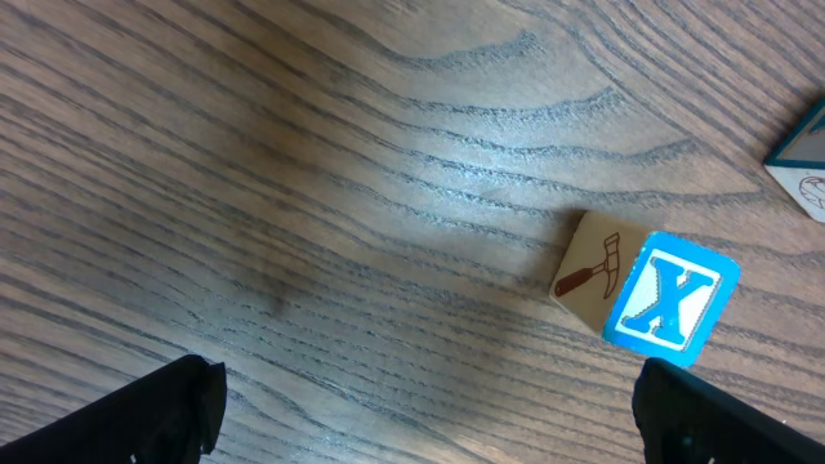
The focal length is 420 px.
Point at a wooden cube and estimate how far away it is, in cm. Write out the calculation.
Pixel: (642, 284)
Edge pixels: (620, 344), (664, 233)
Apparent size = sqrt((664 - 620)^2 + (344 - 233)^2) = 119 px
Physical size: about 3.0 cm
Depth = focal length * physical size / apparent size = 420 * 3.0 / 119 = 10.6 cm
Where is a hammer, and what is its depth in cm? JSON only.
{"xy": [574, 281], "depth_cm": 12.4}
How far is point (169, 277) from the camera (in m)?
0.120
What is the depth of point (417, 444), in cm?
14.1
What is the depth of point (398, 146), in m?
0.120
